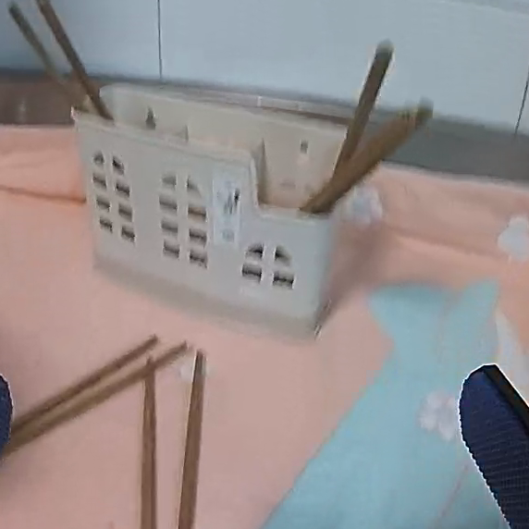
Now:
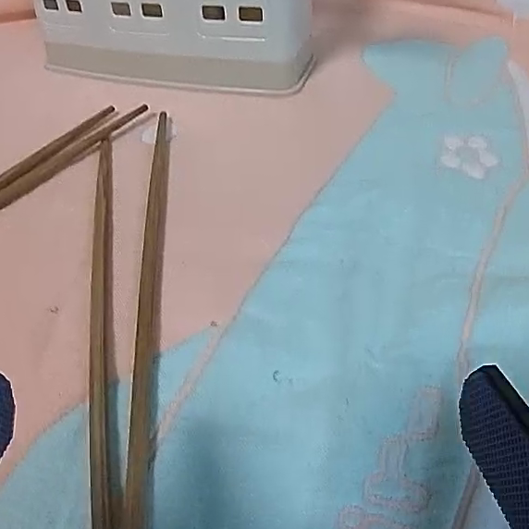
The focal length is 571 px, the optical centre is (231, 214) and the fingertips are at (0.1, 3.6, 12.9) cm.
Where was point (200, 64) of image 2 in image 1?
[234, 308]
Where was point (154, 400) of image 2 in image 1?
out of view
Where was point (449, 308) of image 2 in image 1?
out of view
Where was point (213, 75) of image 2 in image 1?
[244, 317]
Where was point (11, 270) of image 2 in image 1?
[72, 484]
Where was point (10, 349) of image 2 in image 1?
out of view
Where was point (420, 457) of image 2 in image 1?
out of view
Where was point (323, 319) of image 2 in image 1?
out of view
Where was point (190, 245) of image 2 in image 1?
[217, 485]
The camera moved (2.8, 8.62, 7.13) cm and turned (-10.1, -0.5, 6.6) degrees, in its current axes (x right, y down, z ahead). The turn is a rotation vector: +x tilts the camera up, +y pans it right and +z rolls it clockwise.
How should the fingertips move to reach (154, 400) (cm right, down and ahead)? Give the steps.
Same point in image 1: out of view, so can't triangulate
Depth by eye ~ 19.9 cm
Right of the camera ~ -2.8 cm
Down from the camera ~ 6.8 cm
Offset = (right, down, depth) - fingertips = (-2.8, 6.8, 19.9) - (0.1, 3.6, 12.9) = (-2.9, 3.2, 7.0) cm
Would the fingertips close on that exact spot? no
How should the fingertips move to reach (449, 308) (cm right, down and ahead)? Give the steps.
Same point in image 1: out of view, so can't triangulate
Depth by eye ~ 21.4 cm
Right of the camera ~ 8.7 cm
Down from the camera ~ 3.7 cm
Offset = (right, down, depth) - fingertips = (8.7, 3.7, 21.4) - (0.1, 3.6, 12.9) = (8.6, 0.1, 8.5) cm
Would the fingertips close on that exact spot? no
